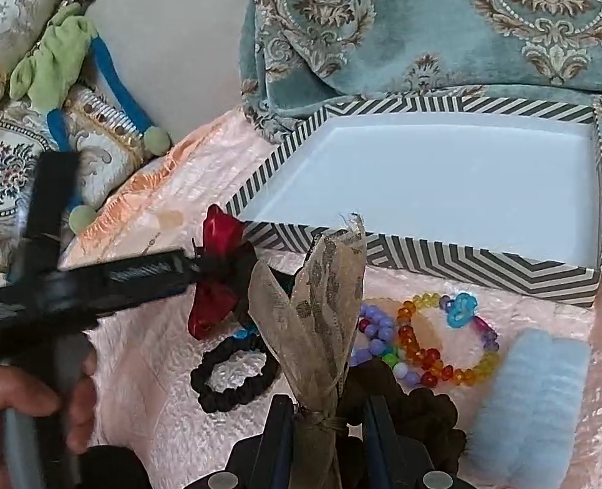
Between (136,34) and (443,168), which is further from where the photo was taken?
(136,34)

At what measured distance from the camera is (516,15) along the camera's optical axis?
0.34m

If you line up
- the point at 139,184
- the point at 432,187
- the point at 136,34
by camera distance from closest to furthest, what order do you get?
the point at 432,187, the point at 139,184, the point at 136,34

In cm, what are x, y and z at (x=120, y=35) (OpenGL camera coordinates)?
(-42.4, 51.3, -74.3)

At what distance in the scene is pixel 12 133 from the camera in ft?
2.27

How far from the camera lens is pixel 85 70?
81.2cm

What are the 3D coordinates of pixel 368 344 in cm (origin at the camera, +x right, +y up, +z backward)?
(4.1, -6.1, -22.7)

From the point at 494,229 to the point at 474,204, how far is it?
0.04 meters

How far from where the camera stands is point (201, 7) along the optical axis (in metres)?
0.61

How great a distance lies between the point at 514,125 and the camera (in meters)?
0.35

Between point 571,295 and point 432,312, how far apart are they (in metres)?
0.09

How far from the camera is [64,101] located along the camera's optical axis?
76.5 centimetres

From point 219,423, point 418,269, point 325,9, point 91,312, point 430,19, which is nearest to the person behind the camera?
point 91,312

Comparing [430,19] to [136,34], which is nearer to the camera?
[430,19]

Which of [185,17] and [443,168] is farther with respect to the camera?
[185,17]

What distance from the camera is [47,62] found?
2.355 ft

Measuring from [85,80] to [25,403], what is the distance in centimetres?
96.9

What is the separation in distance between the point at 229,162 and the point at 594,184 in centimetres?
47.0

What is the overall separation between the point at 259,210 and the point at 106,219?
1.108 feet

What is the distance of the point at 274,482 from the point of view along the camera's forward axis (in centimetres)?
7.2

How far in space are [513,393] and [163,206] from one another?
0.53 m

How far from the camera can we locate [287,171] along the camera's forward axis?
44.4 cm

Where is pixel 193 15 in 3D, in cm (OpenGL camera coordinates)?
(-20.8, 45.1, -63.3)
